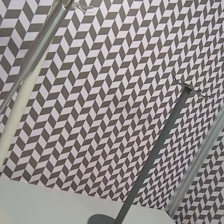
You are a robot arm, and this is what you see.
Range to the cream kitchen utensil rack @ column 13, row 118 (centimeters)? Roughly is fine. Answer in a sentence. The cream kitchen utensil rack @ column 13, row 118 lies at roughly 40 cm from the camera.
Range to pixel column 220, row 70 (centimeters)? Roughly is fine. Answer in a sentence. Pixel column 220, row 70 lies at roughly 87 cm from the camera.
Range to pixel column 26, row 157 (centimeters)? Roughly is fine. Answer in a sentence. Pixel column 26, row 157 lies at roughly 64 cm from the camera.
